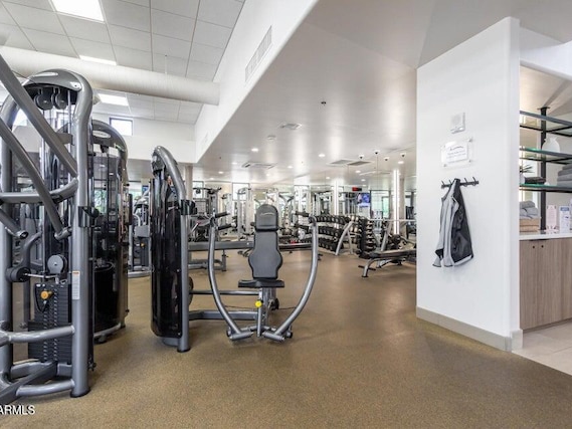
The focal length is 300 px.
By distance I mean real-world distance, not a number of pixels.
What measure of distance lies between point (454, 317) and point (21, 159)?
3.72 meters

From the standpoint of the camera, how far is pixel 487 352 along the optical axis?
257 centimetres

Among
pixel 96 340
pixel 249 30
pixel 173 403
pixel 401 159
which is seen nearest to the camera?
pixel 173 403

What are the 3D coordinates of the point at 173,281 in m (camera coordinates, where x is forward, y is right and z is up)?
(2.65, -1.01, -0.60)

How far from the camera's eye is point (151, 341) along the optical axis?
2.83 m

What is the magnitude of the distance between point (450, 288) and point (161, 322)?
113 inches

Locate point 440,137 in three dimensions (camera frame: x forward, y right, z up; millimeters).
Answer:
(3225, 1684, 843)

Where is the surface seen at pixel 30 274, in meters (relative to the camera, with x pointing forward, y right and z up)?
(2.07, -1.79, -0.42)

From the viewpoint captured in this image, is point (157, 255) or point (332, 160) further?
point (332, 160)

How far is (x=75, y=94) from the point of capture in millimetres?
2249

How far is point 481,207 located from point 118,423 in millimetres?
3277

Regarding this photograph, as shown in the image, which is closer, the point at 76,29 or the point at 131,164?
the point at 76,29

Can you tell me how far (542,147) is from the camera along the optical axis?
142 inches

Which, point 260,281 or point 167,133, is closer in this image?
point 260,281

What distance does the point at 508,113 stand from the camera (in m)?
2.60

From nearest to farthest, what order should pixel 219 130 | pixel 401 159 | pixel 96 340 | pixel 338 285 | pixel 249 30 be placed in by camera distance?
pixel 96 340
pixel 249 30
pixel 338 285
pixel 219 130
pixel 401 159

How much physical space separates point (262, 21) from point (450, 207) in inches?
122

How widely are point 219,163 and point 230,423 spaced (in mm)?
9262

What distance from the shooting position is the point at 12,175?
2.08 meters

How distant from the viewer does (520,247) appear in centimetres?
278

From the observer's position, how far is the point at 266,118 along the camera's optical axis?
5.39 m

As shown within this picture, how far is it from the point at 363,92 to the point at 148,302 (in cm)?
424

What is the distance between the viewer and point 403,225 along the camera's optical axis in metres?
13.7
